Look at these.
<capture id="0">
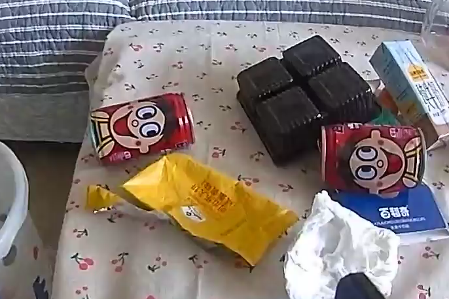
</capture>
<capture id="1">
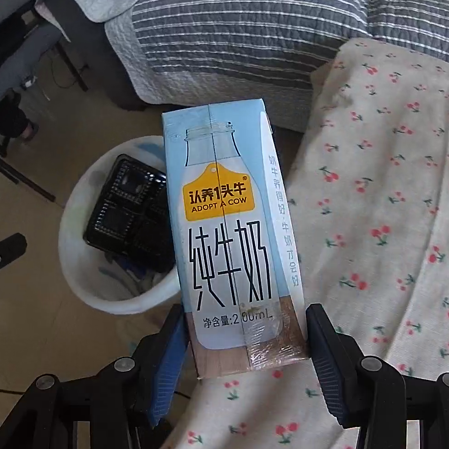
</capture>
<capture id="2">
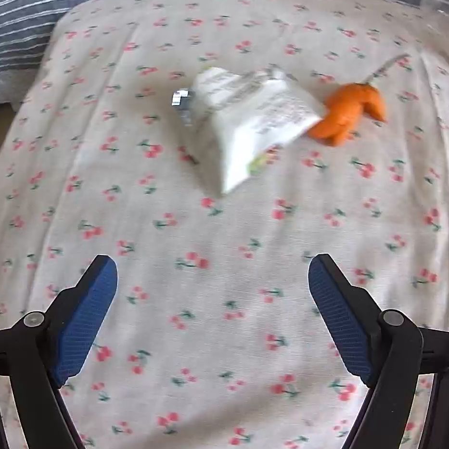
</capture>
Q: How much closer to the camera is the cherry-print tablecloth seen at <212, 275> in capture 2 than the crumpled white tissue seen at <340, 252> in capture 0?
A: 0.074 m
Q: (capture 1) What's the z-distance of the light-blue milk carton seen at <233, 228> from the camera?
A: 0.108 m
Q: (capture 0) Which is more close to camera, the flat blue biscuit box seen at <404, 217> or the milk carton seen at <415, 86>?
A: The flat blue biscuit box
